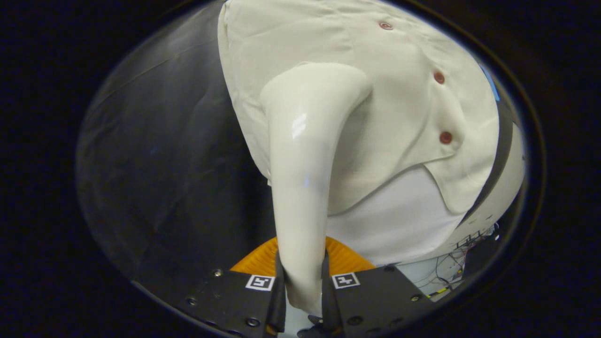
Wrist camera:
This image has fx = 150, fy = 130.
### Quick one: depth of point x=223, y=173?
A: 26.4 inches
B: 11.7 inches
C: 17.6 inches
B

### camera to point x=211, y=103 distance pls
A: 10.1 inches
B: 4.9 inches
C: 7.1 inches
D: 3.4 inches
A

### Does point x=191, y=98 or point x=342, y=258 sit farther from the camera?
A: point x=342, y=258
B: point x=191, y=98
B

